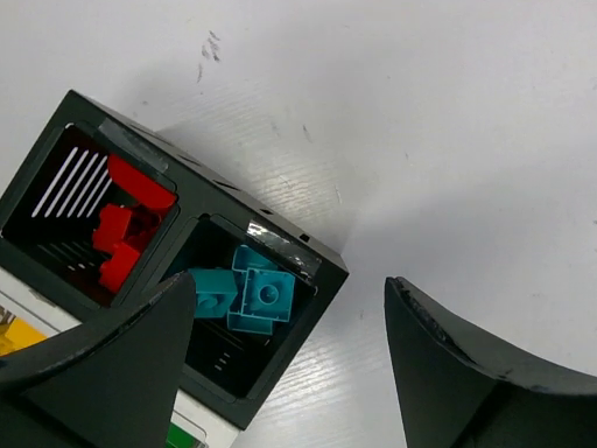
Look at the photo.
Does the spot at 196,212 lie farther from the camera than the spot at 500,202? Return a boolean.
False
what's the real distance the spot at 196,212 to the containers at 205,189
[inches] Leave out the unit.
0.5
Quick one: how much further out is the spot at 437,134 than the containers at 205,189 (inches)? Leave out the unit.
4.7
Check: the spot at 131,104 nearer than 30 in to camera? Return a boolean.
True
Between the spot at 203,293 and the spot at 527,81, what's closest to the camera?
spot at 203,293
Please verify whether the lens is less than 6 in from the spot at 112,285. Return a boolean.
False
